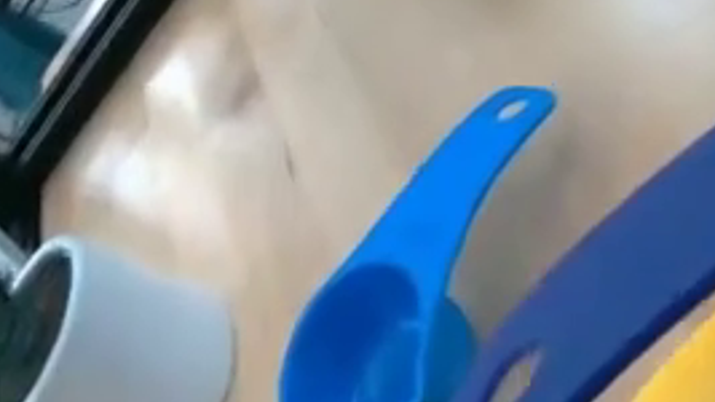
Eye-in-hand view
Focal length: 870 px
How far does the dark blue handle at (x=641, y=269) lie from the point of view of this shot?
0.102 m.
Can you tell me which is farther away, the surface at (x=336, y=231) or the surface at (x=456, y=164)?
The surface at (x=336, y=231).
Of the two, the surface at (x=204, y=355) and the surface at (x=702, y=218), which is closest to the camera?
The surface at (x=702, y=218).
How distant is the dark blue handle at (x=641, y=269) from the surface at (x=105, y=376)?
0.278 m.
